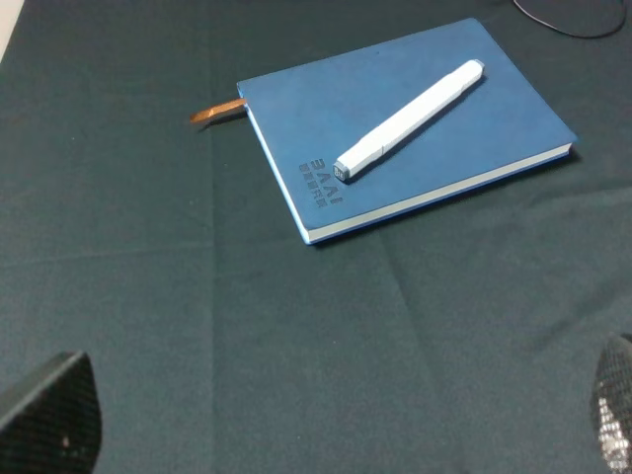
**What would you say the width of the pen is in millimeters?**
18

**Depth of the pen from the viewer in millimeters?**
423

